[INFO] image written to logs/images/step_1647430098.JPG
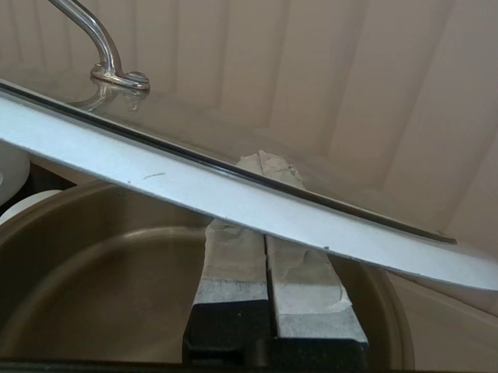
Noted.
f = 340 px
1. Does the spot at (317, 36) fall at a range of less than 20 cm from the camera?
no
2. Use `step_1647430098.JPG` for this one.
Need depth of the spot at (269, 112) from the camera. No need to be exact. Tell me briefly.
Looks like 43 cm.
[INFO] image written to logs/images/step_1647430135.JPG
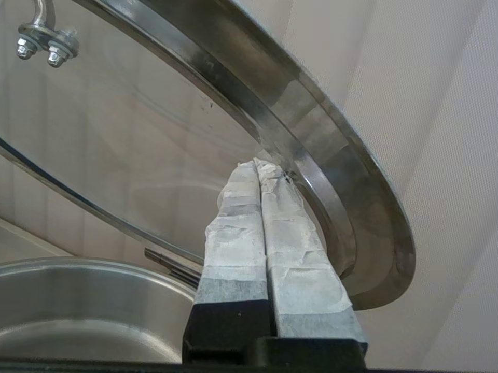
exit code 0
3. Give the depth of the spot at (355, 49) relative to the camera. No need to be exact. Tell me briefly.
I'd say 31 cm.
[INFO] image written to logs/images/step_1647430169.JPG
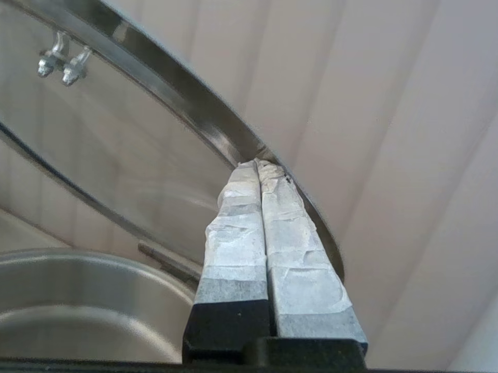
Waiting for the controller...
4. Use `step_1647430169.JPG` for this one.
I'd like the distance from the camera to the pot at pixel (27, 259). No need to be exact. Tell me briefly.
Approximately 33 cm.
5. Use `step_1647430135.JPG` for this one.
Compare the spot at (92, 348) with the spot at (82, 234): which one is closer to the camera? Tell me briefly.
Pretty sure it's the spot at (92, 348).
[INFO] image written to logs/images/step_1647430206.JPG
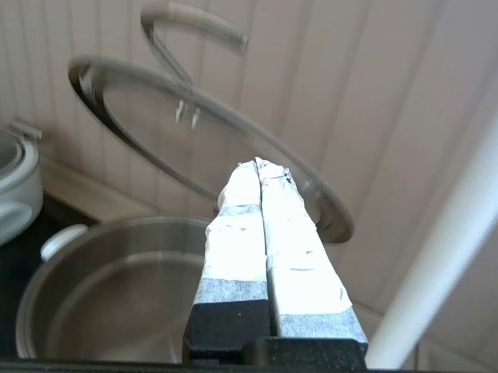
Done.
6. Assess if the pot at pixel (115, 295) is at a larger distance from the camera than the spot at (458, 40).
yes
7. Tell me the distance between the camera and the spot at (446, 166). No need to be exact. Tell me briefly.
Looks like 44 cm.
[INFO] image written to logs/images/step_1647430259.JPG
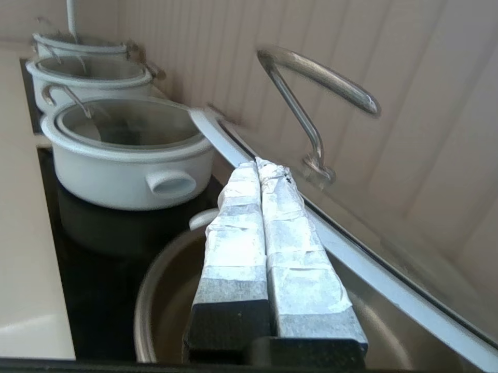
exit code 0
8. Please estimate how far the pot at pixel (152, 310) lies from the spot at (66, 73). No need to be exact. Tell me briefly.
Roughly 94 cm in a straight line.
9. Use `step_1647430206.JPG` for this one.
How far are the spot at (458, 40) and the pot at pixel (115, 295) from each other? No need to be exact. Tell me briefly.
Best guess: 54 cm.
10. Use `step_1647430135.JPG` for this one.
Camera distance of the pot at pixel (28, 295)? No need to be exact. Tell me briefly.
About 30 cm.
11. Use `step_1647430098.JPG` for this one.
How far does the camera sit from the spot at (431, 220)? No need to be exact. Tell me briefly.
Maybe 39 cm.
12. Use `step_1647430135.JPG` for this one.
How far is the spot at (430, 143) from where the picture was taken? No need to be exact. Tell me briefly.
31 cm from the camera.
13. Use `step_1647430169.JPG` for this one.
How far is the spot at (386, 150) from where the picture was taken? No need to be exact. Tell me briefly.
The camera is 34 cm from the spot at (386, 150).
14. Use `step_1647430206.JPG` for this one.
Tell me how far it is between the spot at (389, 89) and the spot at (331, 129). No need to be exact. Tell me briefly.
Somewhere around 9 cm.
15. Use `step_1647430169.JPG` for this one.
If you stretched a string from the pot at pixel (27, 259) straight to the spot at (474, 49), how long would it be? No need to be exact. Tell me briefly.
It's about 46 cm.
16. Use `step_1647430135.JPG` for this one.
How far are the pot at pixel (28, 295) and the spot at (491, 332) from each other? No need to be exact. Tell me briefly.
~45 cm
